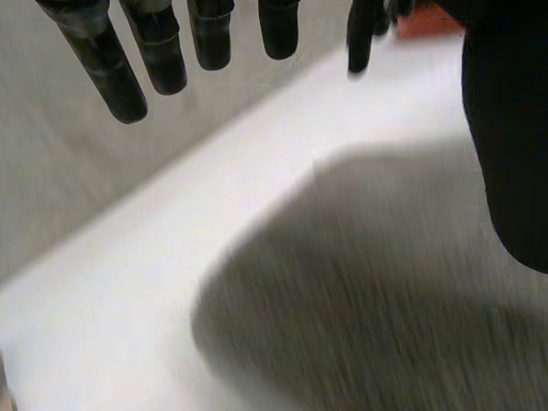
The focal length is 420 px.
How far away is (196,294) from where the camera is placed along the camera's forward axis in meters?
0.325

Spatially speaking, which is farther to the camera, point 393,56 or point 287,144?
point 393,56

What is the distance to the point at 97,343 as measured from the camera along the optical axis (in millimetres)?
334

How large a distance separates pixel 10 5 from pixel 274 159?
1.358 feet

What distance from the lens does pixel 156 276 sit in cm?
38.3

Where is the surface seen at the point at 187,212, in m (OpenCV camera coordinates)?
(-0.099, 0.008, 0.482)

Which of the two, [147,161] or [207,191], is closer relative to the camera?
[207,191]

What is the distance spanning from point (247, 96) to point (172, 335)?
1.874ft

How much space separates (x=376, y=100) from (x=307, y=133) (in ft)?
0.300

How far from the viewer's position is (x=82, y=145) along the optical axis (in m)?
0.635

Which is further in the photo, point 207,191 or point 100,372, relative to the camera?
point 207,191

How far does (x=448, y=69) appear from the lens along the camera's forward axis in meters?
0.470

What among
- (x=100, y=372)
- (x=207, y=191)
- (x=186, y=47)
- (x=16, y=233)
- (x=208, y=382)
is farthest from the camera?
(x=186, y=47)

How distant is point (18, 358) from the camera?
37.6 centimetres

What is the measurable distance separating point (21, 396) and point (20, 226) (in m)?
0.349

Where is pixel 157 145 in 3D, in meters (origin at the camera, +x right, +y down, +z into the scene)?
(-0.192, -0.099, 0.699)

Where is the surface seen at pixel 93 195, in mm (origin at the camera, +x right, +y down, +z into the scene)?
(-277, -16, 652)

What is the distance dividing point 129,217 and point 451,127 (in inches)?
16.49

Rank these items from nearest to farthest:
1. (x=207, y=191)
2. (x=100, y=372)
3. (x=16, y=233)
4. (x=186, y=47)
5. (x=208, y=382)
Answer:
(x=208, y=382) < (x=100, y=372) < (x=207, y=191) < (x=16, y=233) < (x=186, y=47)

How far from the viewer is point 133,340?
31.4cm

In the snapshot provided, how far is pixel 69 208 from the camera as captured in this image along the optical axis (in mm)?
636

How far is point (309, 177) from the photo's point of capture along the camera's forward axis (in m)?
0.402

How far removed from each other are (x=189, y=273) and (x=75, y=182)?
1.212 ft
